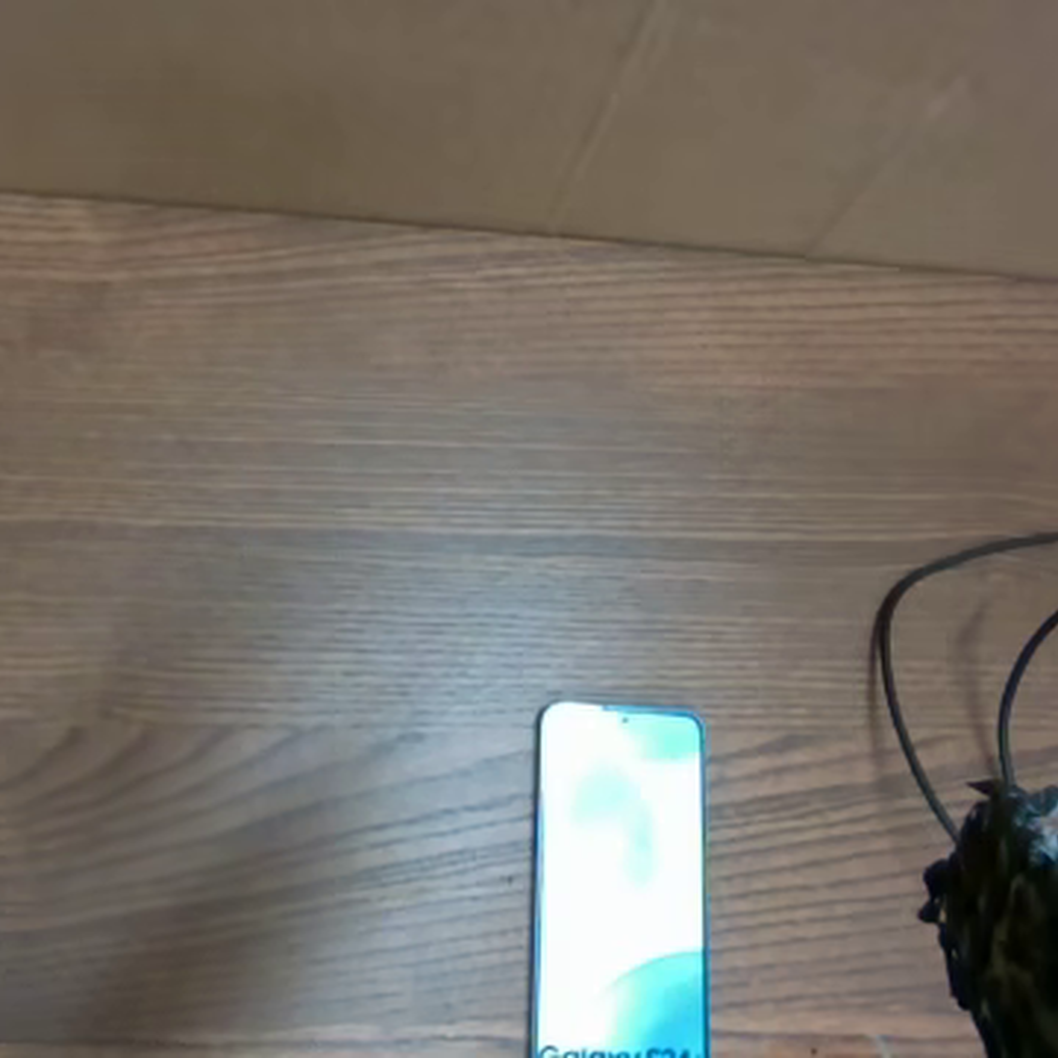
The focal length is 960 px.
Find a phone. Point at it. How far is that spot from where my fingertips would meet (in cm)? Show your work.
Where the fingertips would meet: pixel (421, 869), depth ≈ 9.5 cm
Phone: pixel (621, 924), depth ≈ 40.7 cm
Forward = object depth - fingertip depth = 40.7 - 9.5 = 31.2 cm
Right of the fingertips ≈ 8.2 cm
Down from the fingertips ≈ 13.4 cm
Distance = sqrt(forward^2 + right^2 + down^2) = sqrt(31.2^2 + 8.2^2 + 13.4^2) = 34.9 cm
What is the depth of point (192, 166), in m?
0.449
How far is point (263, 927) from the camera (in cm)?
39.4
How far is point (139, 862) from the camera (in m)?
0.394
